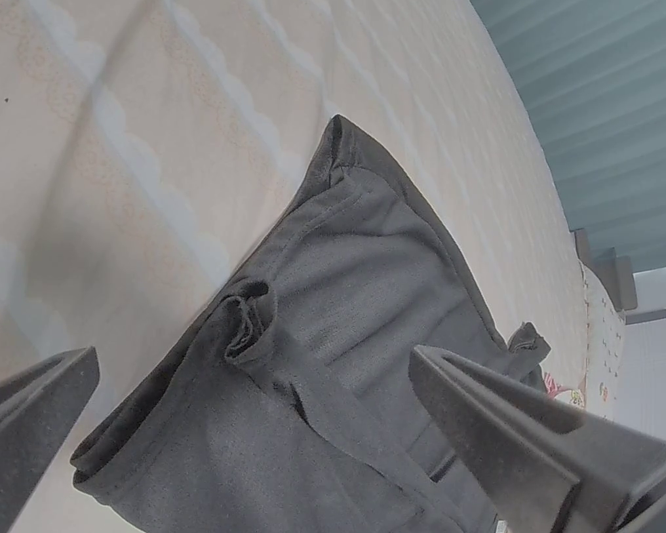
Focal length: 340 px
What's the camera's distance to pixel 391,103?
[a] 310 millimetres
[b] 178 millimetres
a
Calculate the distance from pixel 157,471 to pixel 120,459.
[a] 31 millimetres
[b] 18 millimetres
b
Relative to the camera, is pixel 347,340 nearer than pixel 143,468?
[a] No
[b] Yes
a
From where this photo was taken, how far away is pixel 253,460?
[a] 474 millimetres
[b] 270 millimetres
[c] 154 millimetres
c
If you measured from the camera, would pixel 120,459 or pixel 425,58 be closer?
[a] pixel 425,58
[b] pixel 120,459
b
Report the depth value at pixel 157,471.
[a] 183 millimetres
[b] 123 millimetres
b
what's the real distance pixel 143,468 to pixel 425,58
[a] 514 millimetres
[b] 358 millimetres
a
